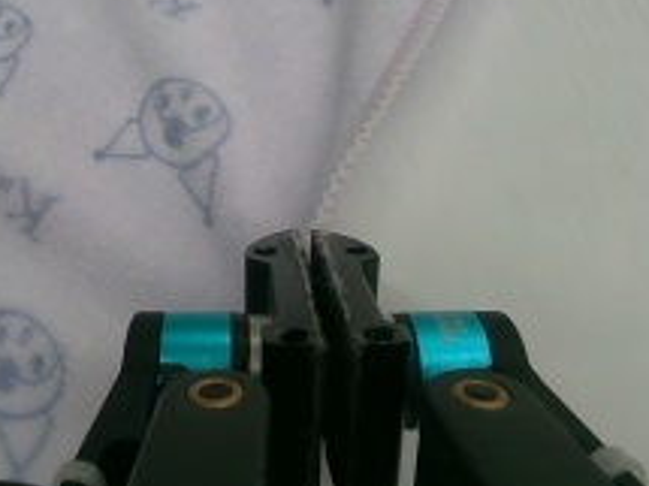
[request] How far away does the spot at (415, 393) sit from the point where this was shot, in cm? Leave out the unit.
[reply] 8.1
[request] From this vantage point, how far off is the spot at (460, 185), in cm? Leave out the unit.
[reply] 13.0
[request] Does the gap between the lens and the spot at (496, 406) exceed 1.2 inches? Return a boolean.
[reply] True
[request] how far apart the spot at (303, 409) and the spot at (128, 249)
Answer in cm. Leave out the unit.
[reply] 4.4
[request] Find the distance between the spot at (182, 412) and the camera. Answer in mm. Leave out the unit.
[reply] 66
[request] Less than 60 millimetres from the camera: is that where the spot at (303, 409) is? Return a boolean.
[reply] False
